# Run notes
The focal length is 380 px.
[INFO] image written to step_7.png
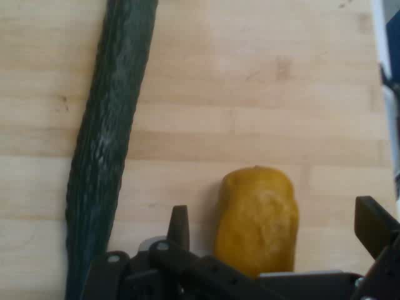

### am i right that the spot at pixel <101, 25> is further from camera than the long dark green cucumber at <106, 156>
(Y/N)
Y

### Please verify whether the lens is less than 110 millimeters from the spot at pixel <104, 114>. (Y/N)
N

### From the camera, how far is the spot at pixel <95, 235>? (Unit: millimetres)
It's 233 millimeters away.

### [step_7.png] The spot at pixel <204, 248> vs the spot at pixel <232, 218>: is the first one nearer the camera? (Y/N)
N

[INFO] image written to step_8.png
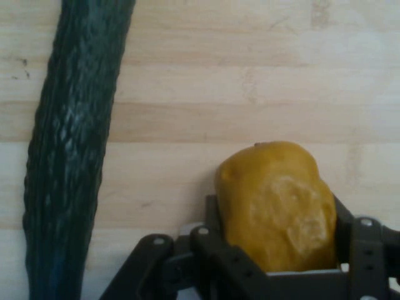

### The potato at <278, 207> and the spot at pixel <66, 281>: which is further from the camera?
The spot at pixel <66, 281> is farther.

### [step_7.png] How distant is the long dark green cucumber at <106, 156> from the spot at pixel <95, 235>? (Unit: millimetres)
The distance is about 49 millimeters.

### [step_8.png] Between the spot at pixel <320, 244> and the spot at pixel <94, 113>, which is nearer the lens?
Should be the spot at pixel <320, 244>.

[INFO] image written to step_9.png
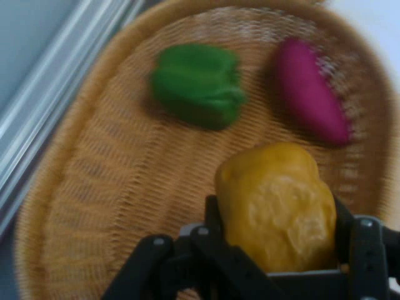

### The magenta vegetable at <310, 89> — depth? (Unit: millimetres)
That's 328 millimeters.

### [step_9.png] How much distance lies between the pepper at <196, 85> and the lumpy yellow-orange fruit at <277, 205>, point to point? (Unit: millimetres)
The distance is about 198 millimeters.

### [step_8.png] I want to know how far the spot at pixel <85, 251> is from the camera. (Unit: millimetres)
177 millimeters, roughly.

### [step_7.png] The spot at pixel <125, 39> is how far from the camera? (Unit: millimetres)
Estimated at 256 millimeters.

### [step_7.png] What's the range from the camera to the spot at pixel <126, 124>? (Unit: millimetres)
Close to 251 millimeters.

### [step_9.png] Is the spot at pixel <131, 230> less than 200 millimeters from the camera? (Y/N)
N

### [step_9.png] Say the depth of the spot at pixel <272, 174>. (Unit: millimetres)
151 millimeters or so.

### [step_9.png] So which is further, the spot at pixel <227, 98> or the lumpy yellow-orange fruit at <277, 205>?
The spot at pixel <227, 98> is the farther one.

